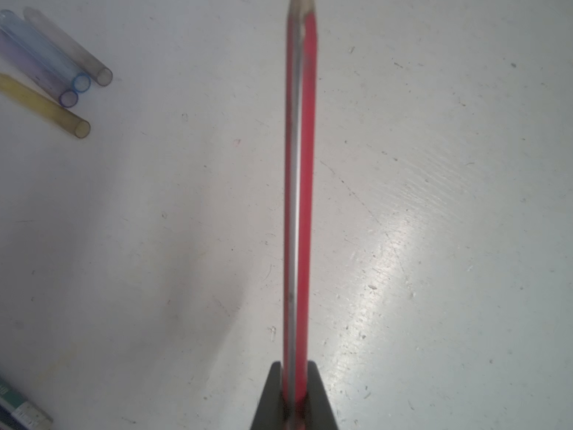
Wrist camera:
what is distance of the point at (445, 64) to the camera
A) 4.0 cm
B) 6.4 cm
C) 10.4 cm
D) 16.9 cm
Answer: D
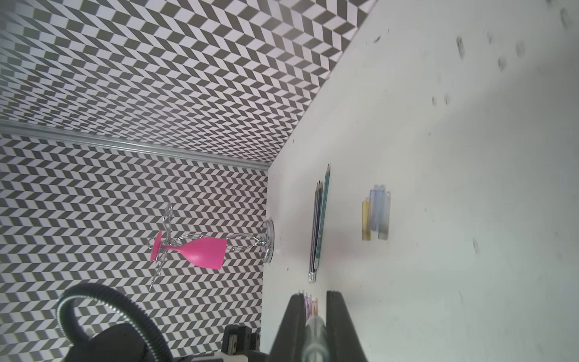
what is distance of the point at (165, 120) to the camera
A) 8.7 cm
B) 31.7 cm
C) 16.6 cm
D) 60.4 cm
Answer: D
